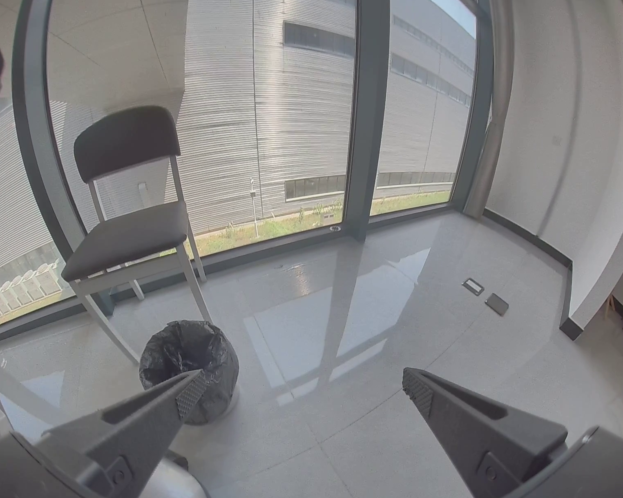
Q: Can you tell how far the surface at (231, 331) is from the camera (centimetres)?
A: The depth is 75.3cm.
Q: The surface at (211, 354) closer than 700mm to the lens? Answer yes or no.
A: Yes.
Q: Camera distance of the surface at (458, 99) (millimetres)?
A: Roughly 1474mm from the viewpoint.
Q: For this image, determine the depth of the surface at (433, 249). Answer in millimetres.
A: About 1353mm from the camera.
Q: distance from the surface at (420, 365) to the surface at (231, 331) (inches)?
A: Straight line: 29.0in.
